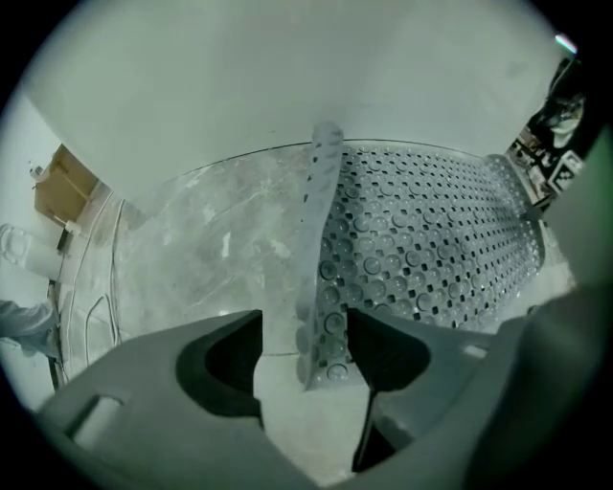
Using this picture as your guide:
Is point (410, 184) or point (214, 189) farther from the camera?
point (214, 189)

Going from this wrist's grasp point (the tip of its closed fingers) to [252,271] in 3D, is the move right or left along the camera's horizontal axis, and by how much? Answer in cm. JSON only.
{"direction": "left", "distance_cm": 7.3}

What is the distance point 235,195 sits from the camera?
21.2 cm

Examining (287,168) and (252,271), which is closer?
(252,271)

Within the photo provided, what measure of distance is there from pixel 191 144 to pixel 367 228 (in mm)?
341

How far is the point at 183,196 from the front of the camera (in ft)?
0.740

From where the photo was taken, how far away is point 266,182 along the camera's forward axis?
21.8 cm

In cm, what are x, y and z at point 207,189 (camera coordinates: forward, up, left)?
(22.5, 9.5, 18.2)

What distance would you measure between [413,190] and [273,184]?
201 millimetres

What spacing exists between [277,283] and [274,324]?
45 mm

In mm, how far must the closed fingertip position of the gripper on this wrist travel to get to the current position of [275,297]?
61

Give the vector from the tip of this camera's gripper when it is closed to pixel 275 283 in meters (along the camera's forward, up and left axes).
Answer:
(0.048, 0.006, 0.044)

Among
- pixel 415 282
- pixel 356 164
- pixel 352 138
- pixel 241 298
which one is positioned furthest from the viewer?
pixel 352 138

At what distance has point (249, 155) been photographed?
25.2 centimetres

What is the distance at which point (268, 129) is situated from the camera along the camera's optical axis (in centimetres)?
22.0

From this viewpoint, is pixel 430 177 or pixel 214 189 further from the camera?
pixel 214 189

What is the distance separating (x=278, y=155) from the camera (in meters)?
0.244

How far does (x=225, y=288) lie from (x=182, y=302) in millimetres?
75

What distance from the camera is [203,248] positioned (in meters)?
0.180

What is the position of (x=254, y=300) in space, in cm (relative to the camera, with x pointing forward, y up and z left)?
(15.1, -6.7, 6.0)

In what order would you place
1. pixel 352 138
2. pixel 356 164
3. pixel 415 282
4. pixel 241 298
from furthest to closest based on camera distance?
1. pixel 352 138
2. pixel 356 164
3. pixel 241 298
4. pixel 415 282

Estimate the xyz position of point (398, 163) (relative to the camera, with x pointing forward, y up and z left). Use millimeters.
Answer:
(180, 118, -136)

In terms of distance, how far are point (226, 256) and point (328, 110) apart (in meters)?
0.287

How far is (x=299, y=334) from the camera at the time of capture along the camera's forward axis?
0.134 metres

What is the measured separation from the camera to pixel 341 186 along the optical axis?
0.613 ft

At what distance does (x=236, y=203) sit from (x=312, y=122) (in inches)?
7.77
